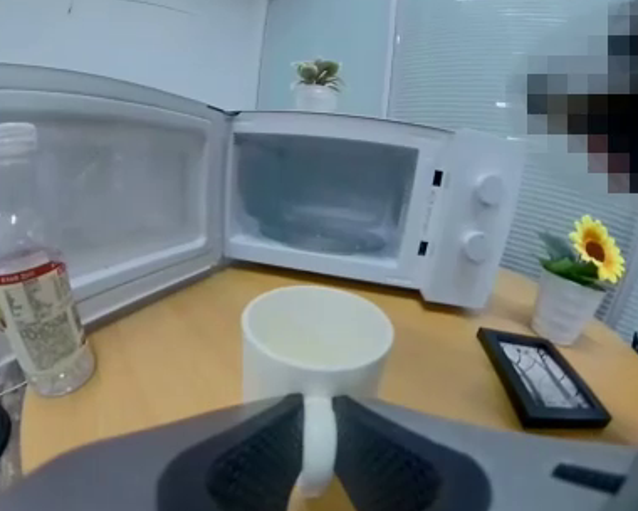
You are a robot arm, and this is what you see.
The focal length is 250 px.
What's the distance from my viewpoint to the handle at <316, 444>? 9.8 cm
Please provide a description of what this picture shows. A gripper is positioned at the handle of a white mug on a wooden table, with an open microwave, a clear bottle, a picture frame and potted plants nearby.
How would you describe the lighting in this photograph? Bright and fairly even
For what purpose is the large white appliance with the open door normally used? Heating food and drinks
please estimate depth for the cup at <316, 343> 14.4 cm
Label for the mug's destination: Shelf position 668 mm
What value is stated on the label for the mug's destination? 668 mm
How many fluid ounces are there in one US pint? There are 16 US fluid ounces in one US pint.
